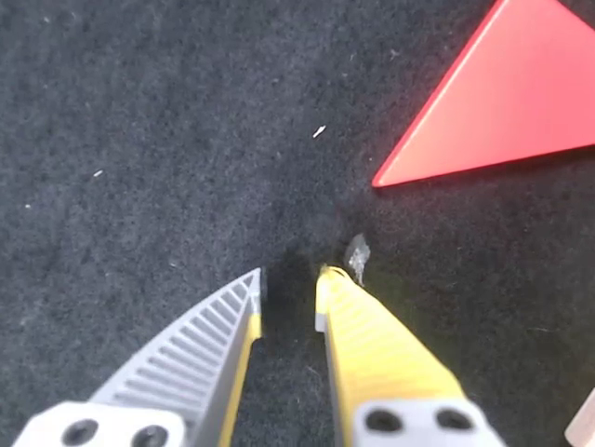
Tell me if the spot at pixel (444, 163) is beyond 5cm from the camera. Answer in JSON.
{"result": true}

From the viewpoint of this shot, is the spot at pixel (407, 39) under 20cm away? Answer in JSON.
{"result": true}

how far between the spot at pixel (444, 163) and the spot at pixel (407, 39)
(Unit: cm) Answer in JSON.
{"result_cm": 4}

